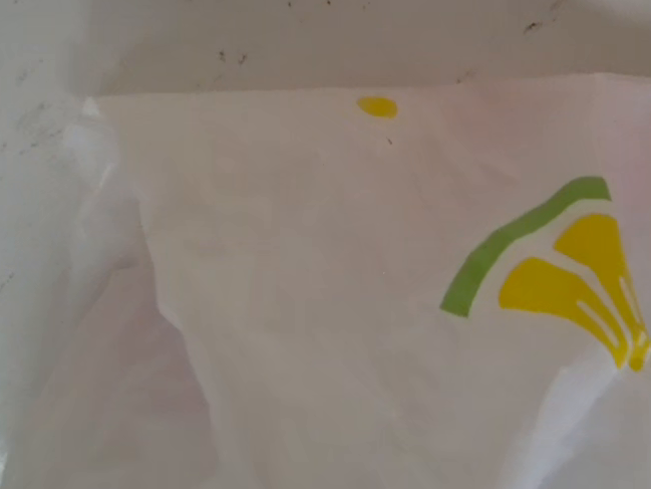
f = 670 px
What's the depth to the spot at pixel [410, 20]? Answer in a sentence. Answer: The spot at pixel [410, 20] sits 23.9 cm from the camera.
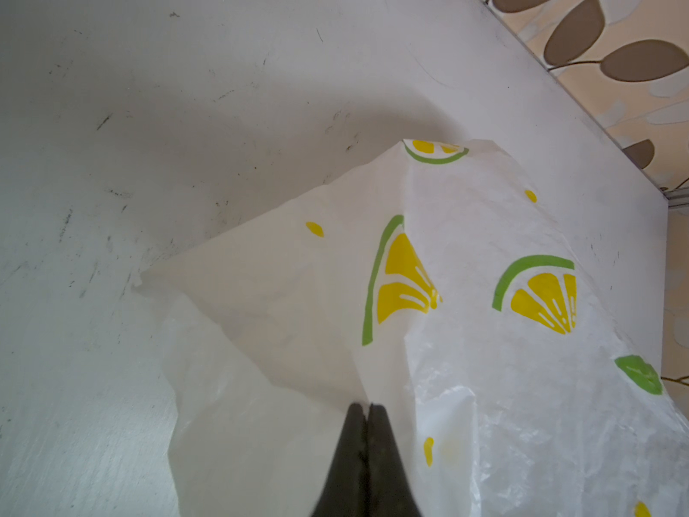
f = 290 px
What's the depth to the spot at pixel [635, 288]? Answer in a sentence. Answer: The spot at pixel [635, 288] sits 52.6 cm from the camera.
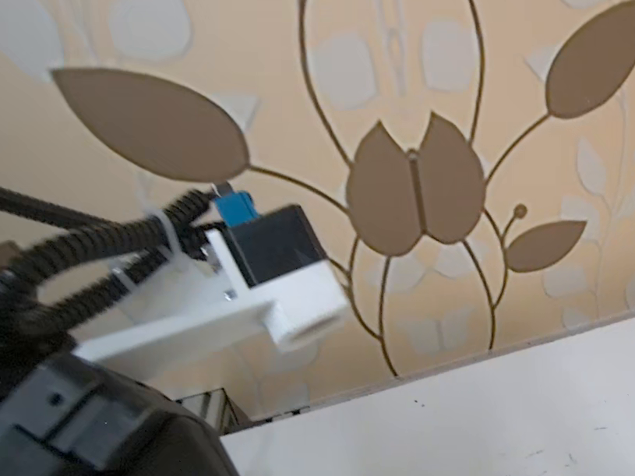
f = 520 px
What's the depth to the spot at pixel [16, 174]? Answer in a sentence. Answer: The spot at pixel [16, 174] sits 57.8 cm from the camera.
